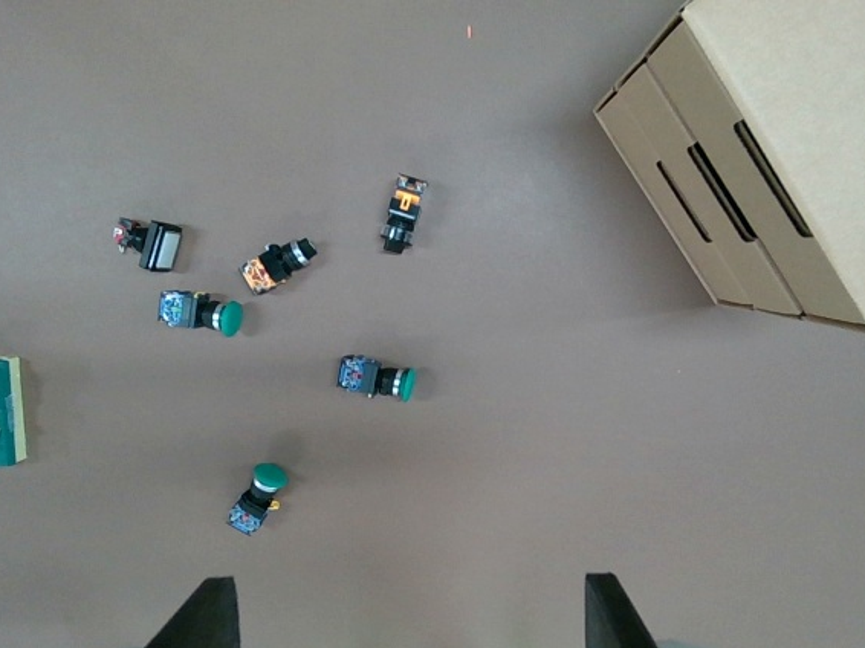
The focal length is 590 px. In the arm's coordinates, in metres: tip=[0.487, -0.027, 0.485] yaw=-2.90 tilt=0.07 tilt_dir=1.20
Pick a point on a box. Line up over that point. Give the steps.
Box: at (769, 123)
Going straight down, the gripper lands at: (455, 346)
Gap right in the image: about 0.200 m
Gap up in the image: about 0.173 m
Image right, in the arm's axes = (cos(yaw), sin(yaw)) = (cos(-2.90), sin(-2.90)) = (-0.971, -0.239)
Image up, in the arm's axes = (-sin(yaw), cos(yaw)) = (0.239, -0.971)
Move = gap right * image right + gap up * image up = 0.200 * (-0.971, -0.239) + 0.173 * (0.239, -0.971) = (-0.153, -0.216) m
Goal = tip + move = (0.487, -0.027) + (-0.153, -0.216) = (0.334, -0.243) m
Distance to move = sqrt((-0.153)^2 + (-0.216)^2) = 0.265 m
Lined up already (within 0.02 m)? 0.265 >= 0.02, so no
